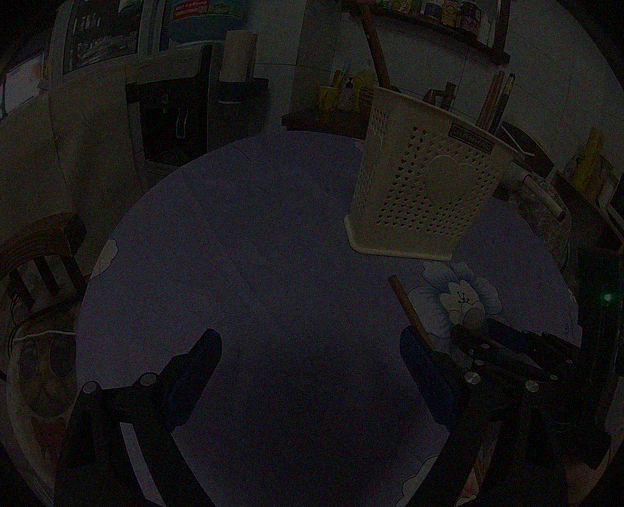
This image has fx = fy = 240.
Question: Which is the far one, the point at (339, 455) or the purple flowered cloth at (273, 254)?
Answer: The purple flowered cloth at (273, 254).

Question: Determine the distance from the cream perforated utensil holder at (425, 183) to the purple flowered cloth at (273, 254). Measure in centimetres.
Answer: 15 centimeters.

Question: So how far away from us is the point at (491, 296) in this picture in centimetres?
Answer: 22 centimeters.

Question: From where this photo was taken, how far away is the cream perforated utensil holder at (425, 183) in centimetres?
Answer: 18 centimeters.

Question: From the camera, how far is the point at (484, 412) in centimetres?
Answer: 5 centimeters.

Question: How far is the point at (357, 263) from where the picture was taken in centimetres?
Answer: 22 centimeters.

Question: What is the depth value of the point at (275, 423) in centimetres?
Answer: 12 centimeters.

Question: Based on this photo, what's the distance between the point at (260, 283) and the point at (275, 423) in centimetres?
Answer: 11 centimeters.

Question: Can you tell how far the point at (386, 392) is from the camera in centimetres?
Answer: 14 centimeters.

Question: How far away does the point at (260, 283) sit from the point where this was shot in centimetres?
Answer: 19 centimeters.

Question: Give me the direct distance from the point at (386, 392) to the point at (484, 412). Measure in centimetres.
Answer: 10 centimeters.

